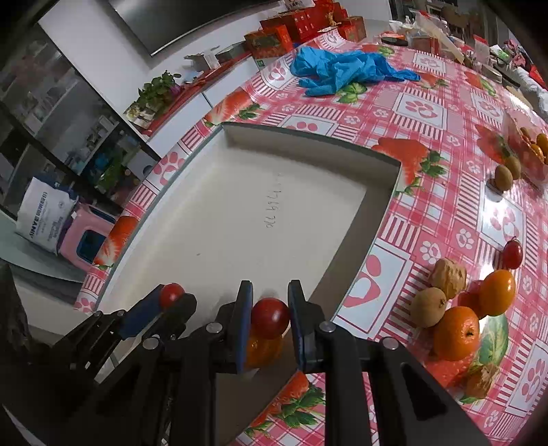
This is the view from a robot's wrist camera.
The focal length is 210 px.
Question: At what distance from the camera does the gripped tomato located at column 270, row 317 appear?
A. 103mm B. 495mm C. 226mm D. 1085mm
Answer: A

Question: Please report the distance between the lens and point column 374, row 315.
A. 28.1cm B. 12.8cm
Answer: B

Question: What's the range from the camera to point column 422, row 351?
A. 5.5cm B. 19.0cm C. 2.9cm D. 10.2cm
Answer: D

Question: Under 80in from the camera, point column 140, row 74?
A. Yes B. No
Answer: A

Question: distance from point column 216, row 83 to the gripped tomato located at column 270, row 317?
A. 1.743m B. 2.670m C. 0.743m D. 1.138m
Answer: A

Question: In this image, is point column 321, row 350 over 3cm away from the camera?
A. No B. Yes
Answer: B

